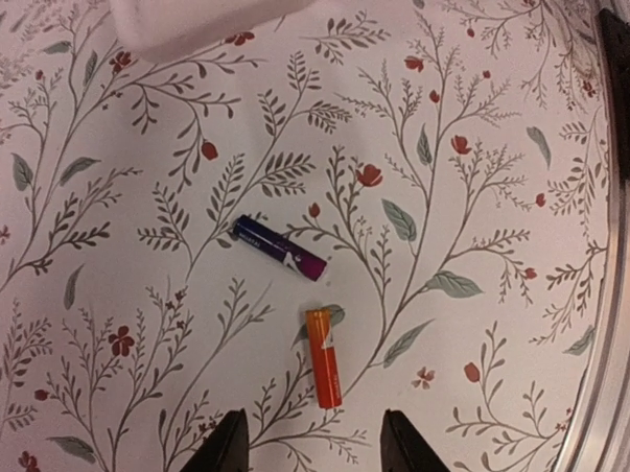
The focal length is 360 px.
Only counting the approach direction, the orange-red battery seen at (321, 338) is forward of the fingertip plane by 0.055m.
